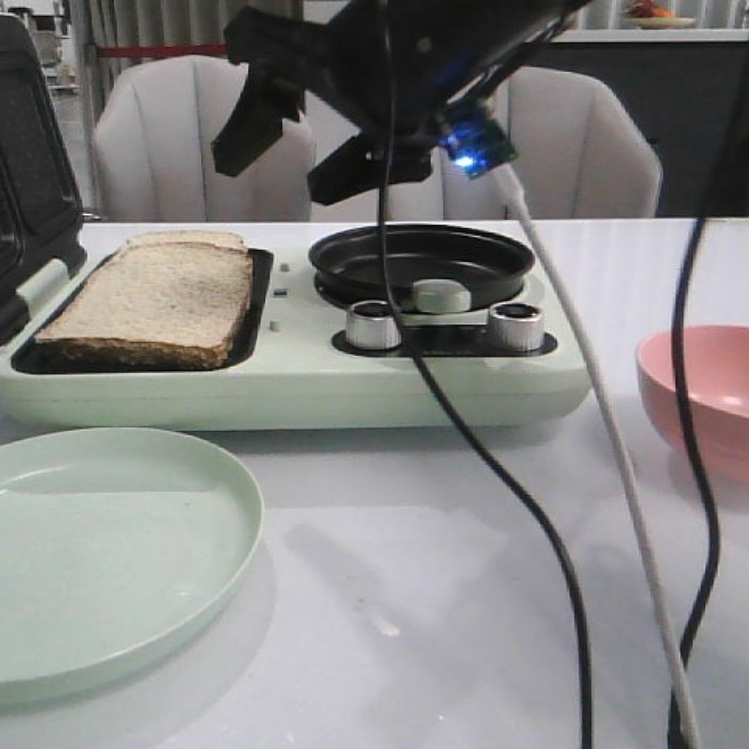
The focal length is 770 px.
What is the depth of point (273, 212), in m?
1.79
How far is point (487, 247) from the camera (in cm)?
61.3
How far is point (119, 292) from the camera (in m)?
0.48
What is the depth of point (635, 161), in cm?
129.8
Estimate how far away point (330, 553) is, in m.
0.38
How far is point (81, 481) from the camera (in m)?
0.42
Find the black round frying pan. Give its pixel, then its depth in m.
(390, 259), 0.640 m
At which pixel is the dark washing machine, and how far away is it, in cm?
(745, 145), 25.5 cm
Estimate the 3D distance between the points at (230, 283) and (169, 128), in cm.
139.5
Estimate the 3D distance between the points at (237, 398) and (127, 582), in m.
0.12
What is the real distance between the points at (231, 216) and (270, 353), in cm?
144.5
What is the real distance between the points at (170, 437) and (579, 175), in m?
1.14
